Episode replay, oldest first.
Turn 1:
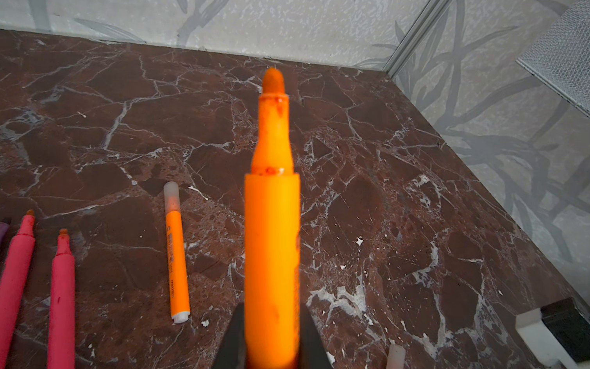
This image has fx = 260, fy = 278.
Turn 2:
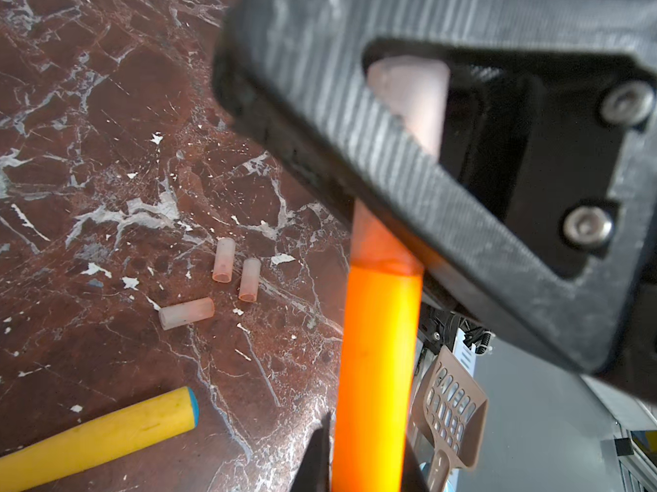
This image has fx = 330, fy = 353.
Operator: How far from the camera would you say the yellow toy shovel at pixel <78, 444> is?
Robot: 0.185 metres
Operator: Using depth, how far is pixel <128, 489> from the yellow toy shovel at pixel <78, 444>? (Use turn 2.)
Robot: 0.044 metres
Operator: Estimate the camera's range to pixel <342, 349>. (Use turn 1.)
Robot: 0.283 metres
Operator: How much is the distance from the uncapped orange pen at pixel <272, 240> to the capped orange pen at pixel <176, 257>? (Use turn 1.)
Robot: 0.216 metres
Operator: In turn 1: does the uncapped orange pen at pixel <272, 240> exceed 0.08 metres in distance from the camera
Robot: no
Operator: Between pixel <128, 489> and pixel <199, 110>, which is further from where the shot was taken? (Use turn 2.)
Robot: pixel <199, 110>
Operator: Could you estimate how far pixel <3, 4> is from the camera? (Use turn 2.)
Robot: 0.317 metres
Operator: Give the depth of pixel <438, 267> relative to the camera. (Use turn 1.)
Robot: 0.405 metres
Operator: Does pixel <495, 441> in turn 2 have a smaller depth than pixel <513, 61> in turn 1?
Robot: yes
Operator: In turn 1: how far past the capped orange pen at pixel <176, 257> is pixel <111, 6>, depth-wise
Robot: 0.138 metres
